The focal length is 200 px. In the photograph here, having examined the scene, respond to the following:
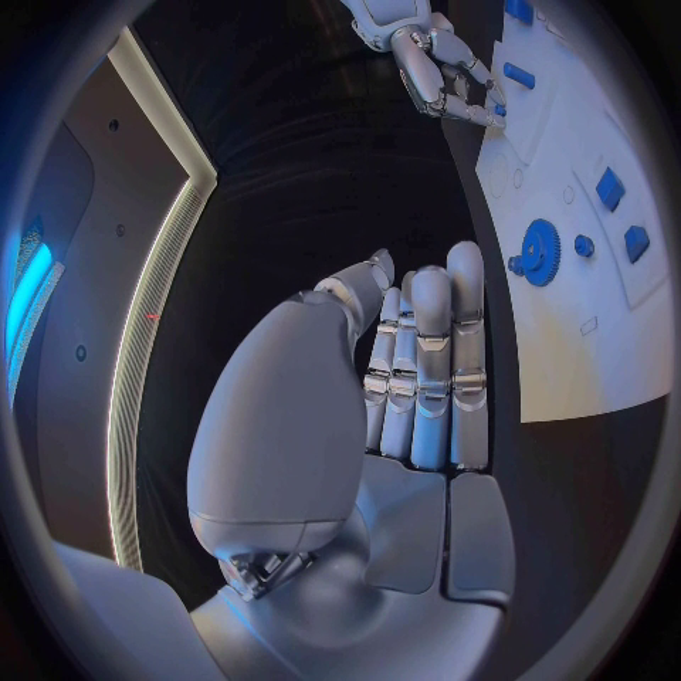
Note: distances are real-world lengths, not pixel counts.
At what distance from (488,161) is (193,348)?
1.30 meters

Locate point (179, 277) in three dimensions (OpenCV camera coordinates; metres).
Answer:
(-1.172, -0.367, 1.055)

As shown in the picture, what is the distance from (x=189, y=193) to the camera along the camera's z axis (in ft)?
3.57

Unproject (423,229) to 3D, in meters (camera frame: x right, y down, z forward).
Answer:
(0.321, -0.362, 0.689)

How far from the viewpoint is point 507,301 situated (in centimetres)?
23.0

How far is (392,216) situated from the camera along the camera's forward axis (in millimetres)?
731

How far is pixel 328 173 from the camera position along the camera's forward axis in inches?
34.32

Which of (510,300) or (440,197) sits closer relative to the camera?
(510,300)

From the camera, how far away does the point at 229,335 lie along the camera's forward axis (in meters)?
0.83

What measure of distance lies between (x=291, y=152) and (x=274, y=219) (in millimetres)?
469

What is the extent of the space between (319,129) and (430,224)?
0.88 metres

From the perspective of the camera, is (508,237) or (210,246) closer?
(508,237)

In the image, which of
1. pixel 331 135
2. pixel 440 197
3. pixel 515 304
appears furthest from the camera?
pixel 331 135

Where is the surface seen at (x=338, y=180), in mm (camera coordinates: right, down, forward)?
(-26, -646, 844)

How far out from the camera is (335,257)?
757mm

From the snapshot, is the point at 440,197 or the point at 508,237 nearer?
the point at 508,237

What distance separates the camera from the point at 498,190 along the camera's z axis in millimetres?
213

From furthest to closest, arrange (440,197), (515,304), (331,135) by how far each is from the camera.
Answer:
(331,135), (440,197), (515,304)

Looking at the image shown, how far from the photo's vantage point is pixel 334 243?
2.539 feet

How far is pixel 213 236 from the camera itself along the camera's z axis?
3.425 ft

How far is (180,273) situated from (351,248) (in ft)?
4.10

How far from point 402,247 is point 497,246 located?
1.570 feet

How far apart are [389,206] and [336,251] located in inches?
11.17
